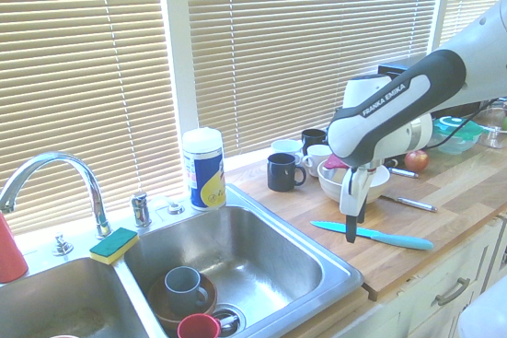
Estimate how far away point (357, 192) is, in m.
0.685
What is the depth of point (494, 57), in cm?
40.6
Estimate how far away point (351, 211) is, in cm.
70.1
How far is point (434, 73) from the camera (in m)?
0.444
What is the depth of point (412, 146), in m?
0.608
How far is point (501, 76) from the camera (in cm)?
41.1
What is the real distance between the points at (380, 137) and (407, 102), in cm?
7.6
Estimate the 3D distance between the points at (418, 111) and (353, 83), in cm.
21.7
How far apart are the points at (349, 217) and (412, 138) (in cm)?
22.8
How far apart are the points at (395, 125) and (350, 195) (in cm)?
21.9
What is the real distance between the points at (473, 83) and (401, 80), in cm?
8.2
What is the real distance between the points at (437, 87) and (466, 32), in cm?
7.0
